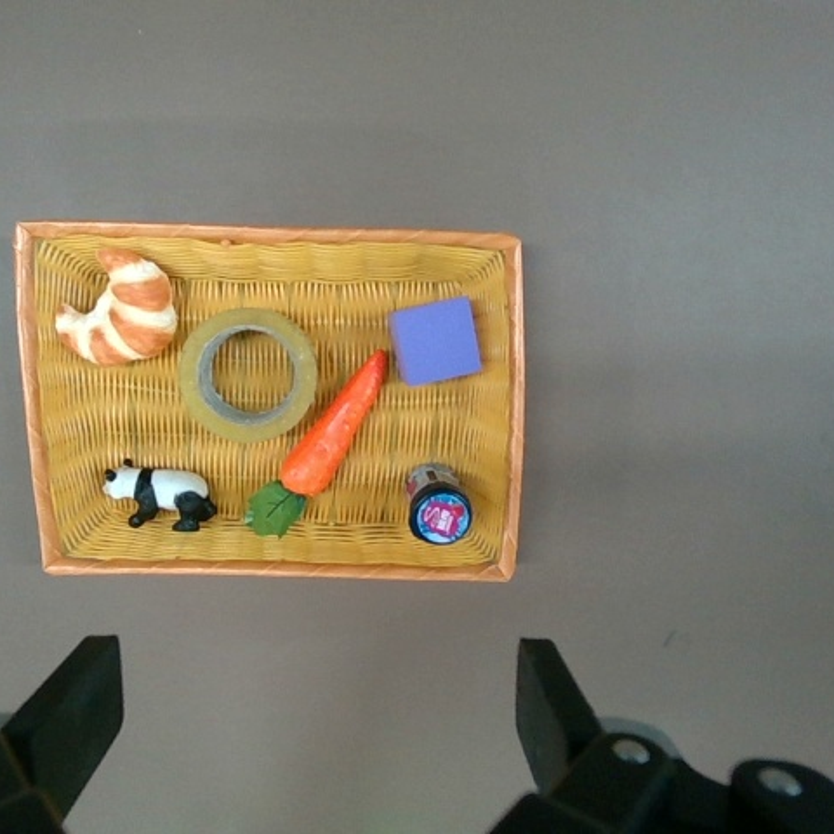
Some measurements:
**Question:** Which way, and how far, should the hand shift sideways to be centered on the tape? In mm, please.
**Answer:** left by 83 millimetres

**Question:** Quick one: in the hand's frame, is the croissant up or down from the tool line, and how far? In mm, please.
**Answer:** up by 108 millimetres

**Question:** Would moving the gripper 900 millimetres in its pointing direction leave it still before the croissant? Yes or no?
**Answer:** no

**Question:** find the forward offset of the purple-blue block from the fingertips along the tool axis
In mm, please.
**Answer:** approx. 376 millimetres

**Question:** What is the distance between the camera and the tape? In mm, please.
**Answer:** approx. 553 millimetres

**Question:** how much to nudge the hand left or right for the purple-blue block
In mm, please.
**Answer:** right by 67 millimetres

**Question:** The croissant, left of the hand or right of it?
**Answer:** left

